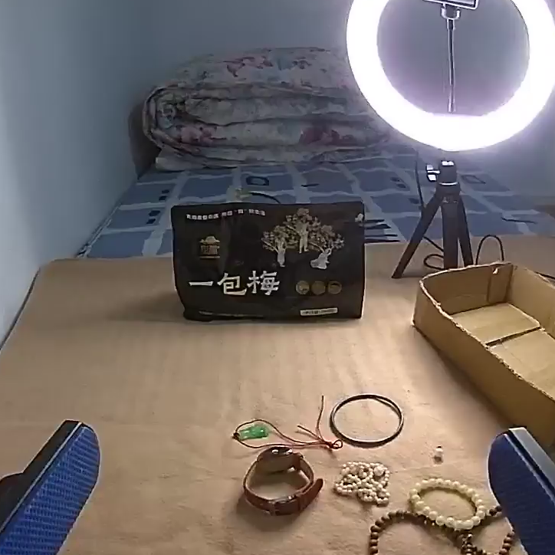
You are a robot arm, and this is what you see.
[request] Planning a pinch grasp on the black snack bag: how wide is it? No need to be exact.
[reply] around 140 mm
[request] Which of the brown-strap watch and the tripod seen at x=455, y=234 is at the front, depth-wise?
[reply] the brown-strap watch
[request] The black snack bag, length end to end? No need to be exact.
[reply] around 230 mm
